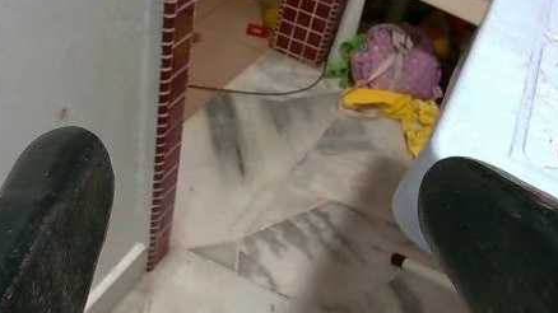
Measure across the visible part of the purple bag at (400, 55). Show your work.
Physical size ~ 20.0 cm
Opposite edges: (393, 91), (406, 25)
Size in pixels = sqrt((406 - 393)**2 + (91 - 25)**2) = 67 px
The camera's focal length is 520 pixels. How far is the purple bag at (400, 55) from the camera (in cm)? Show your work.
Depth = focal length * physical size / size in pixels = 520 * 20.0 / 67 = 155.2 cm
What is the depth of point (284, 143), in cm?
131.7
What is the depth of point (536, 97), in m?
0.267
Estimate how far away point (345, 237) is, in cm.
112.4
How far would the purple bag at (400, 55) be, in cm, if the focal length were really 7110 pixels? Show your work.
Depth = focal length * physical size / size in pixels = 7110 * 20.0 / 67 = 2122.4 cm
